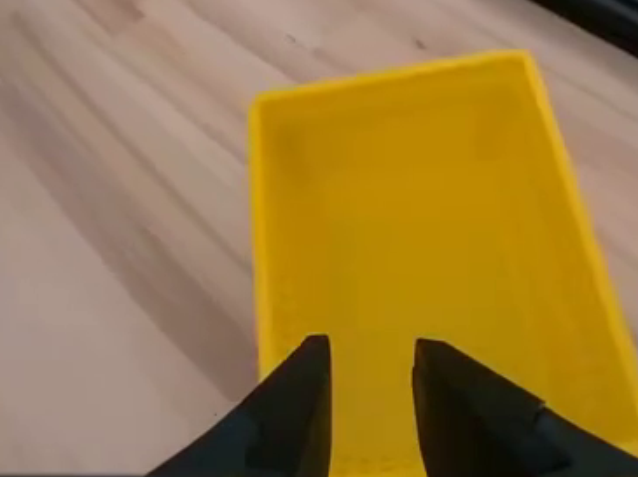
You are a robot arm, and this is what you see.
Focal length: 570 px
axial distance tip to the basket at 425,240	0.148 meters
left or right the basket at 425,240	right
